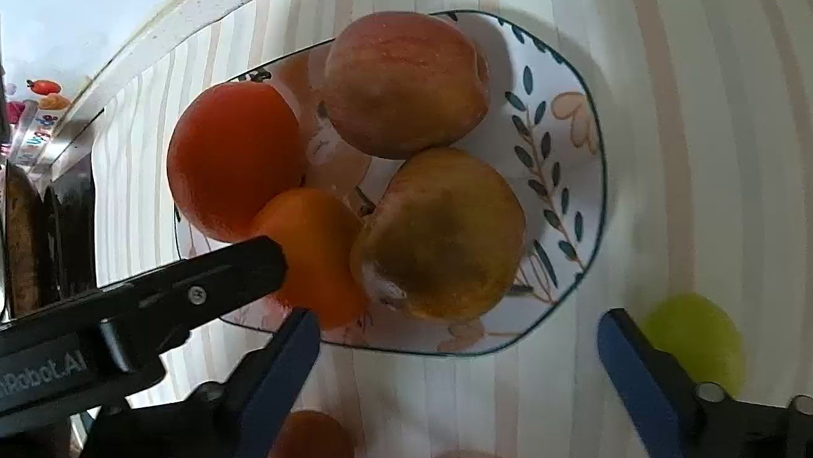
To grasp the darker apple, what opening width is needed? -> 5.3 cm
